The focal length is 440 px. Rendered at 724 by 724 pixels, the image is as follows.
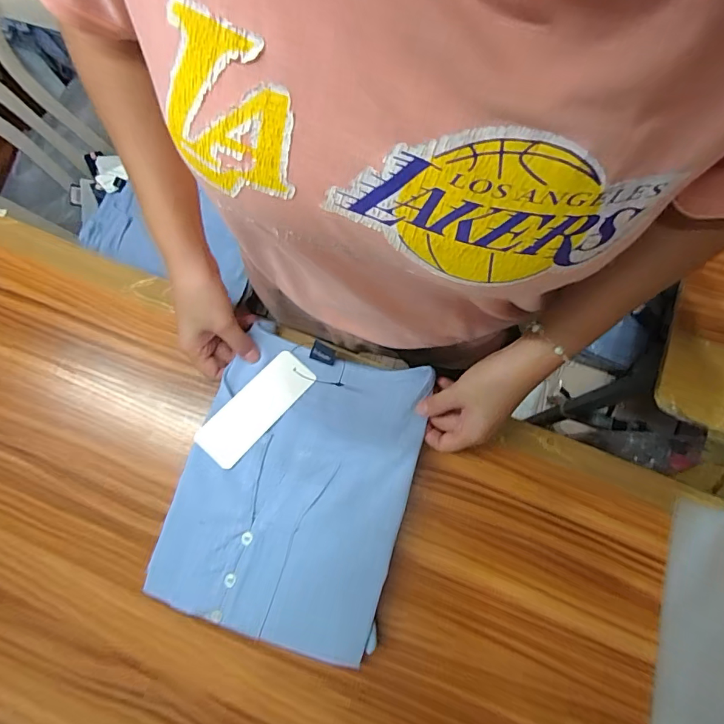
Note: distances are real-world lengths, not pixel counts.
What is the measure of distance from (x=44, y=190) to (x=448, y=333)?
128.9cm

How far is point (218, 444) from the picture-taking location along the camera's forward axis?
410mm

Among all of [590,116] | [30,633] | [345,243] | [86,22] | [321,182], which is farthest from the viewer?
[30,633]

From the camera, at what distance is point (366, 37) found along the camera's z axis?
14.9 centimetres

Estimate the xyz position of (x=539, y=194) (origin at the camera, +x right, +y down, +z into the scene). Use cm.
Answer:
(6.8, -6.4, 16.6)

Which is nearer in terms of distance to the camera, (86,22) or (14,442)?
(86,22)

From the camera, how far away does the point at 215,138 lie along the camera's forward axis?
0.19 metres

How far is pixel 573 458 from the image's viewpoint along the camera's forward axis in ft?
1.44

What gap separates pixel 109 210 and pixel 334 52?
3.449ft

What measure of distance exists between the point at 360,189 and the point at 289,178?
0.03m

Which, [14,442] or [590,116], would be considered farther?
[14,442]

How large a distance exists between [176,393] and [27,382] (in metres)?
0.17

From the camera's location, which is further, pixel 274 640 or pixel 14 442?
pixel 14 442

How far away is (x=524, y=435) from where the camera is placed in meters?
0.43

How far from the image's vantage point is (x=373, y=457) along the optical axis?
40.9cm

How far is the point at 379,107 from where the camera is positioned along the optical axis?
0.16 metres

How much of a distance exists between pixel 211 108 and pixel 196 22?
0.03 metres

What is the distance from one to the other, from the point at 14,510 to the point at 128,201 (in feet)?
2.60

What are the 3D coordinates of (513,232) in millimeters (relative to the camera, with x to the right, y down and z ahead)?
(62, -53, 178)

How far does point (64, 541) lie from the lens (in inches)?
17.40

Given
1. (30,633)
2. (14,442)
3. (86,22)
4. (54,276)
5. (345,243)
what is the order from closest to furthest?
(345,243) < (86,22) < (30,633) < (14,442) < (54,276)

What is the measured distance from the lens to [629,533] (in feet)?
1.36

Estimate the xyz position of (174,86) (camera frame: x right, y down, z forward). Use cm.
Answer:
(-7.9, -11.6, 18.4)
